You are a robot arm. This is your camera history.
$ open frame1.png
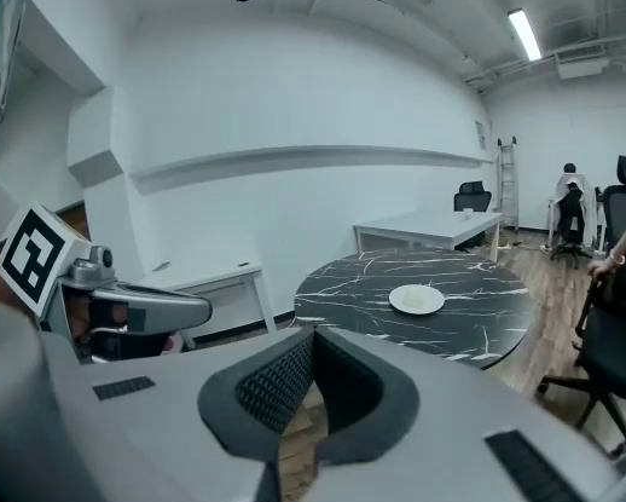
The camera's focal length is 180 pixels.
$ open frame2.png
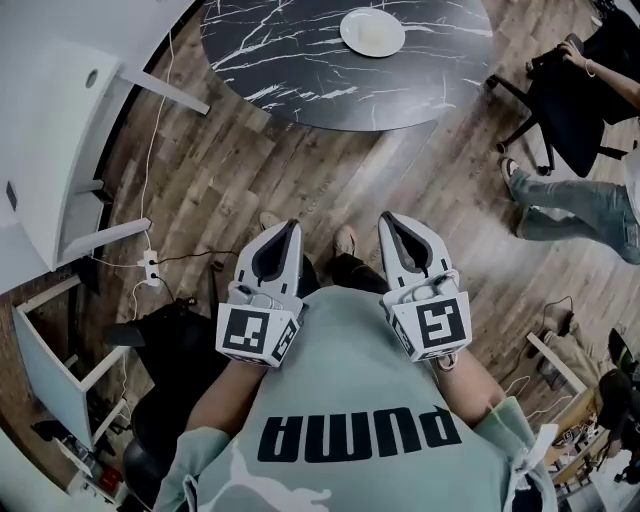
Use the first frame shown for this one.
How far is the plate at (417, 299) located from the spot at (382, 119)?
Around 1.88 m

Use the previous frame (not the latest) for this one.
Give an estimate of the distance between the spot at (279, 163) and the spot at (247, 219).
Around 0.52 m

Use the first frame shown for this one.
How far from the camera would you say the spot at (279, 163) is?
Around 1.37 m

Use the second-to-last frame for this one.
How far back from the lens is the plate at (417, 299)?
Around 0.48 m

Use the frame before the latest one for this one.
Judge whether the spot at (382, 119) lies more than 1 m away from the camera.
Yes

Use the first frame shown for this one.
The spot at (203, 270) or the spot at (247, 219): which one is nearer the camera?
The spot at (203, 270)

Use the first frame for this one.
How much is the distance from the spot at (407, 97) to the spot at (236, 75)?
Around 1.93 m

